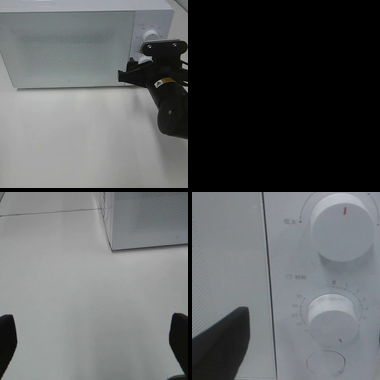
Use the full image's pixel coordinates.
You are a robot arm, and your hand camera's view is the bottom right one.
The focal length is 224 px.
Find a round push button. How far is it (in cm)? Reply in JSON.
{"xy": [326, 362], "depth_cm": 20.7}
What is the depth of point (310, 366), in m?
0.21
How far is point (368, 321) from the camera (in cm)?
18.4
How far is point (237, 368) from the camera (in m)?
0.10
